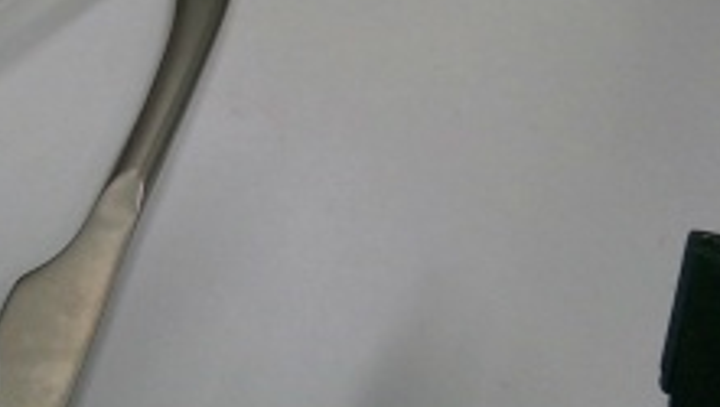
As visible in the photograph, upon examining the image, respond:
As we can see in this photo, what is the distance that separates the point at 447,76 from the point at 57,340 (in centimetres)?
15.0

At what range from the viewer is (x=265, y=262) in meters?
0.17

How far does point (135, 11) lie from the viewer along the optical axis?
0.22 m

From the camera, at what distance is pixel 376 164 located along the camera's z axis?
0.668 ft

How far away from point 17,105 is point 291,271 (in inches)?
3.51

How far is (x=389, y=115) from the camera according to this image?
21.8 cm

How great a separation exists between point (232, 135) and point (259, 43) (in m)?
0.04

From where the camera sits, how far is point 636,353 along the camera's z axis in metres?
0.18

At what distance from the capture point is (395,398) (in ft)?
0.52

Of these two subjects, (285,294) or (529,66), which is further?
(529,66)

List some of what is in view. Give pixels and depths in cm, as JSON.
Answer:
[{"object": "steel knife", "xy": [112, 210], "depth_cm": 16.7}]

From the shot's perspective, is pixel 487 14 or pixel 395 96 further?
pixel 487 14

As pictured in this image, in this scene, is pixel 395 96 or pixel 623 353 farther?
pixel 395 96

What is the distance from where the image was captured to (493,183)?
21.1 cm

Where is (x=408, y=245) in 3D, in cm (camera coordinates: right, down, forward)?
(1.2, 1.1, 18.8)

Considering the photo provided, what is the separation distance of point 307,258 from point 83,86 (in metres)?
0.08

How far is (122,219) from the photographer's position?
166 millimetres

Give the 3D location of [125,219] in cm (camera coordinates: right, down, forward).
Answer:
(-5.7, 0.4, 16.7)
